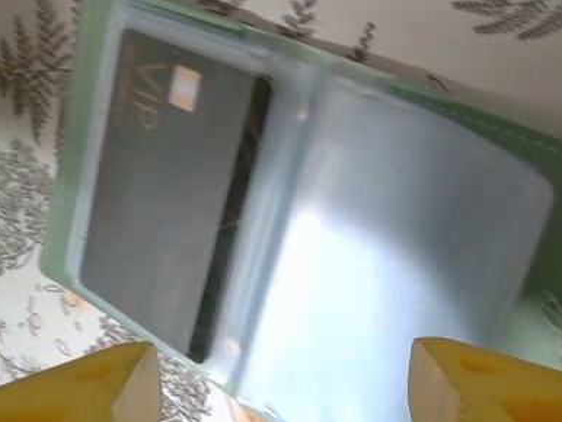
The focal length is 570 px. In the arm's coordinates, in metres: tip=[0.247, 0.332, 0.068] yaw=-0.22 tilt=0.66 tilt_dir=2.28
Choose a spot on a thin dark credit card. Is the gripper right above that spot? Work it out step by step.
Thin dark credit card: pixel (184, 127)
Where the gripper would land: (396, 284)
Error right in the picture: about -0.057 m
Error up in the picture: about 0.039 m
Picture right, in the arm's axes = (cos(yaw), sin(yaw)) = (cos(-0.22), sin(-0.22)) = (0.976, -0.218)
Picture up, in the arm's axes = (-sin(yaw), cos(yaw)) = (0.218, 0.976)
Move = error right * picture right + error up * picture up = -0.057 * (0.976, -0.218) + 0.039 * (0.218, 0.976) = (-0.047, 0.050) m
New position = tip + move = (0.247, 0.332) + (-0.047, 0.050) = (0.200, 0.382) m
Distance to move = sqrt((-0.047)^2 + 0.050^2) = 0.069 m
Lined up (within 0.02 m)? 0.069 >= 0.02, so no
